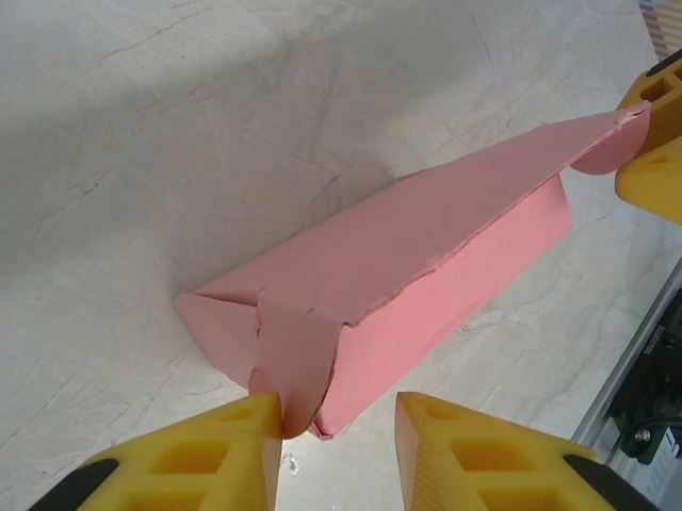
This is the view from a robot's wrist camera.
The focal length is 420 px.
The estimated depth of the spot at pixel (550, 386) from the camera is 33.4 cm.
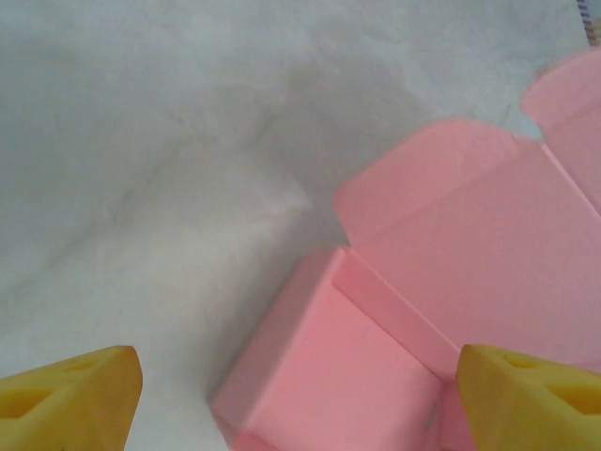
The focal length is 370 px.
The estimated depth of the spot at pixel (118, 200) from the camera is 18.9 cm.
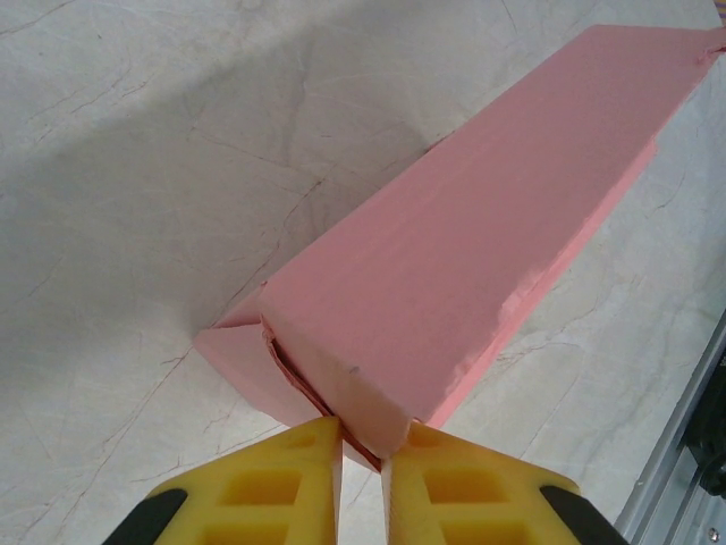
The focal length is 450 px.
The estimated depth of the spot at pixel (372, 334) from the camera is 7.6 cm.
